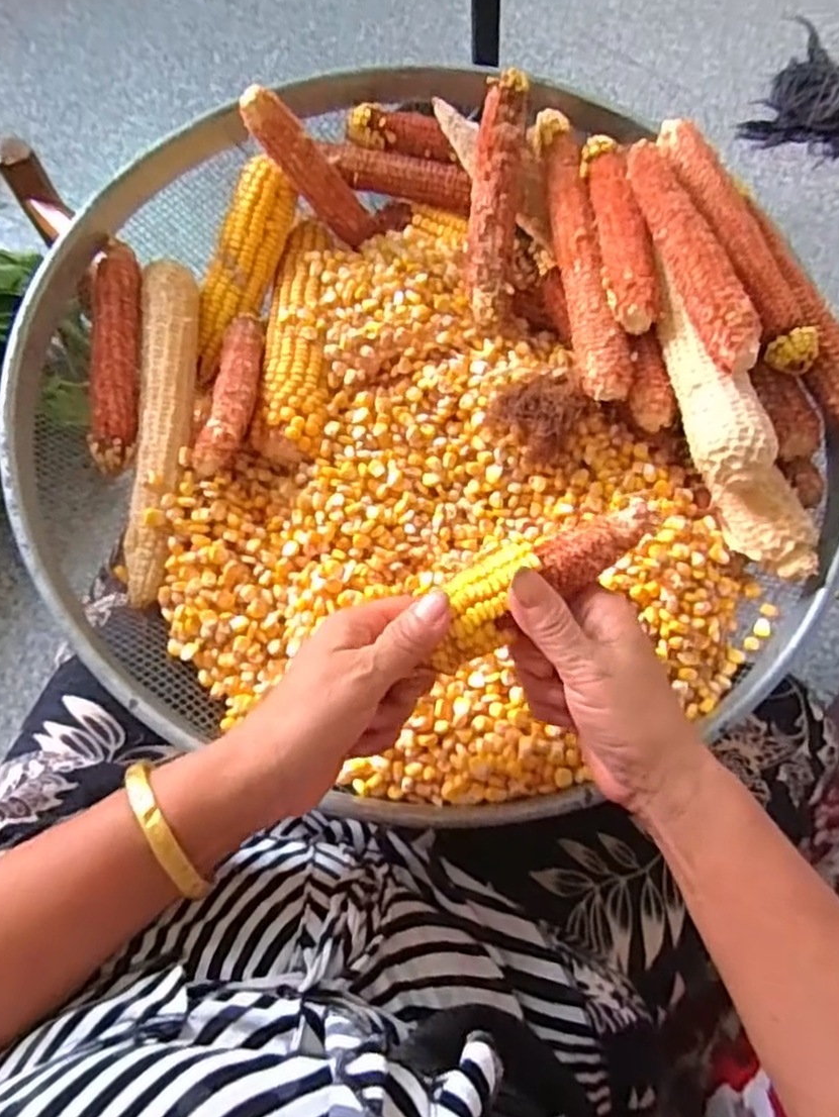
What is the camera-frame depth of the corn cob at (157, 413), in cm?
46.0
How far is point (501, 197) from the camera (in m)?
0.48
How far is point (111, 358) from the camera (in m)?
0.45
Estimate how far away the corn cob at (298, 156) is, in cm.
49.3
